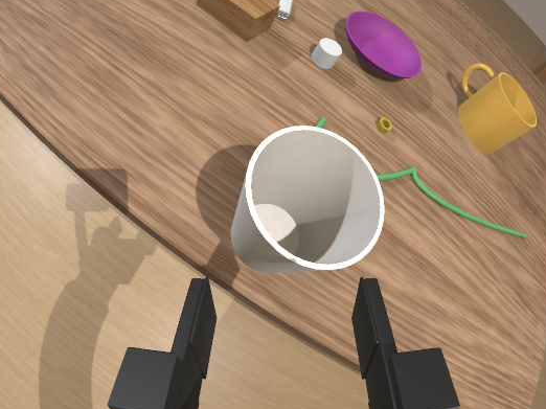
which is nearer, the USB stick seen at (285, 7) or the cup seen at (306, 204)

the cup

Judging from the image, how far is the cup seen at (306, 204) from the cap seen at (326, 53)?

18.9 centimeters

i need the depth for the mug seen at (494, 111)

36.4 centimeters

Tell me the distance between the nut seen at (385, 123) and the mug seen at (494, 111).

17.0 centimeters

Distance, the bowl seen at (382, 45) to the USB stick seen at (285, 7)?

14.9 centimeters

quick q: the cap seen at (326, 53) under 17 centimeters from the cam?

no

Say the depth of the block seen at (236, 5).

30.5 centimeters

